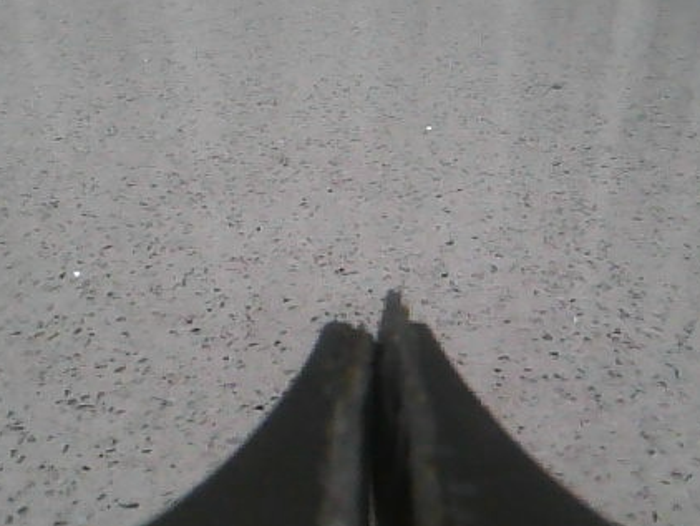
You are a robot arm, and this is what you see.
> Is the distance from the camera to pixel [367, 108] smaller than the distance from the camera to pixel [62, 345]? Return a boolean.
false
> How far into the scene is pixel [395, 525], counting from the camera? Give it in cm. Digits only.
9.0
> I'd like the distance from the camera to pixel [680, 261]. Give it in cm. Digits only.
26.5
> Which sits in front relative to the camera, pixel [320, 126] or pixel [699, 332]?
pixel [699, 332]
> Give the depth of pixel [568, 331] relative to the camera. Give it in cm. Digits only.
23.5
> In three-dimensional space, how far apart are pixel [568, 331] and pixel [62, 345]? Give it in cm. Digits only.
14.1
> Measure how far pixel [320, 126] and pixel [680, 261] are from each other. Give it in cm. Digits only.
16.2
